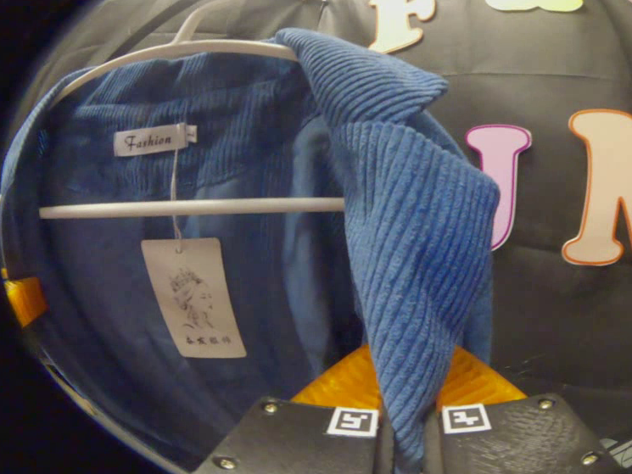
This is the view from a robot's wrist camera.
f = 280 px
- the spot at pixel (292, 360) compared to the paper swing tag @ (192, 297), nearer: The paper swing tag @ (192, 297)
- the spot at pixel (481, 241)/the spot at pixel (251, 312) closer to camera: The spot at pixel (481, 241)
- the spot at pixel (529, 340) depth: 15.1in
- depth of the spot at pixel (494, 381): 2.9in
